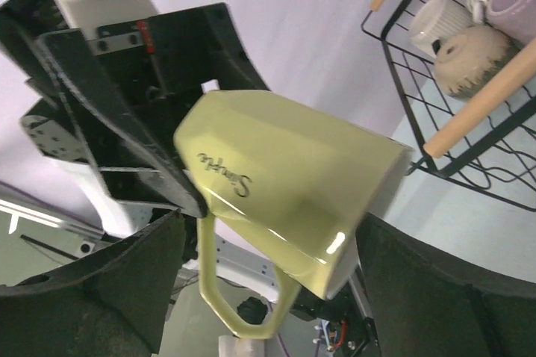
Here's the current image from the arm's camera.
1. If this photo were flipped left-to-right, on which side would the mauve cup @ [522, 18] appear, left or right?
left
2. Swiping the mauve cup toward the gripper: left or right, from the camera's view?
left
